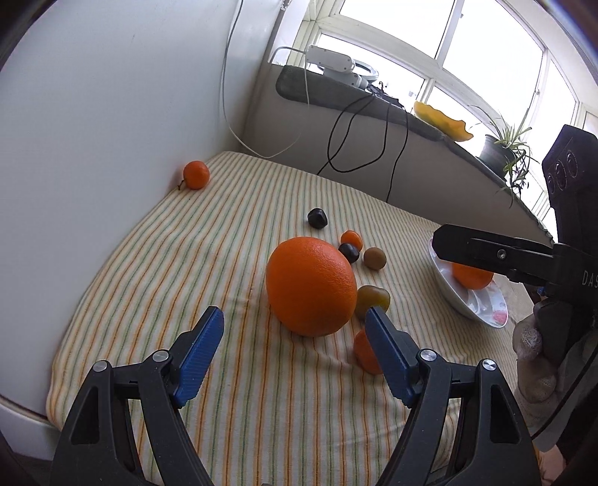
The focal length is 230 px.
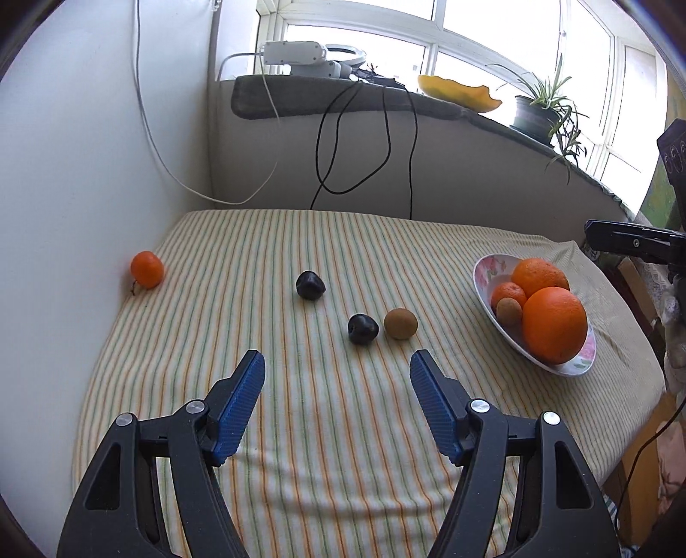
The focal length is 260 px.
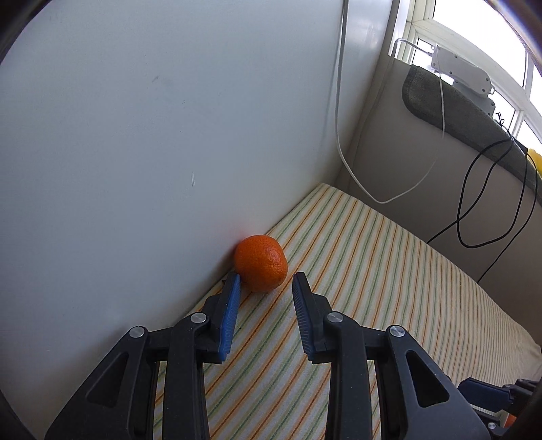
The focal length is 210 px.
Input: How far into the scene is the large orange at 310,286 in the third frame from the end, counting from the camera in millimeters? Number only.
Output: 141
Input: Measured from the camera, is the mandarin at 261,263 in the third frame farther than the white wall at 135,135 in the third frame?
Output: Yes
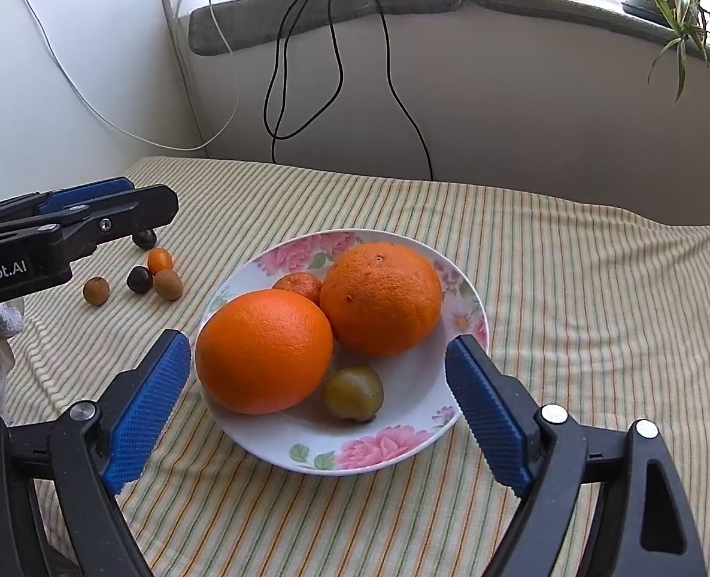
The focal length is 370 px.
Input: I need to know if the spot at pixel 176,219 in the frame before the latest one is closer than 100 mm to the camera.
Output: Yes
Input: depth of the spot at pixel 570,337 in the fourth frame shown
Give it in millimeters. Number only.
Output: 233
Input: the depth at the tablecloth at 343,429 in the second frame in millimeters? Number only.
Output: 151
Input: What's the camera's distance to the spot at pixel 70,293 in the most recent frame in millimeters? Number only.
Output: 290
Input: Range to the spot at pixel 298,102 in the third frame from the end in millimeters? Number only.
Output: 365
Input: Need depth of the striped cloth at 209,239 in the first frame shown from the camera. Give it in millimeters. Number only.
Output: 213
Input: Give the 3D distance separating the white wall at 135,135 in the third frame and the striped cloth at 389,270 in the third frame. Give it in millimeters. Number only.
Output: 196
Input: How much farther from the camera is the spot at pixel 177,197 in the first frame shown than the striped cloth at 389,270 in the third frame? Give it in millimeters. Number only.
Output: 91
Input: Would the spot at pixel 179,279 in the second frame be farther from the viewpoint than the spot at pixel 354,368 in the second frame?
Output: Yes
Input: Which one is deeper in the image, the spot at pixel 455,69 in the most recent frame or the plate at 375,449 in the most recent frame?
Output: spot at pixel 455,69 in the most recent frame
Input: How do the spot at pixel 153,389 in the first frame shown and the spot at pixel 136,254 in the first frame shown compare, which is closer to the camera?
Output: spot at pixel 153,389 in the first frame shown
